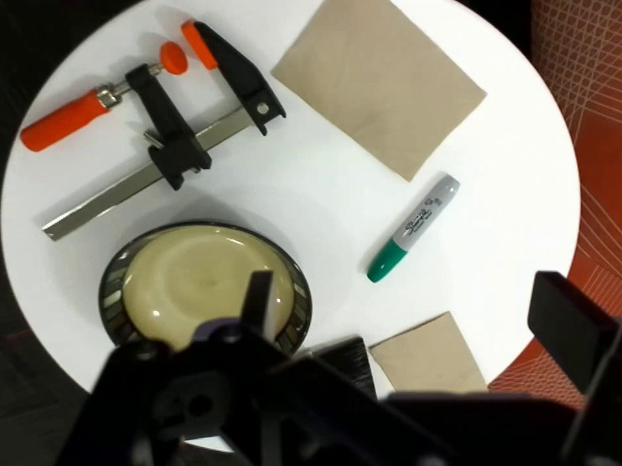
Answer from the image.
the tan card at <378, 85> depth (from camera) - 16.6 inches
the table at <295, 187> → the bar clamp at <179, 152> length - 4.5 inches
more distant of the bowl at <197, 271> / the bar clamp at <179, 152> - The bowl
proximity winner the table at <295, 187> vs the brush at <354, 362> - The table
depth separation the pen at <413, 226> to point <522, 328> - 3.8 inches
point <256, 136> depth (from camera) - 17.1 inches
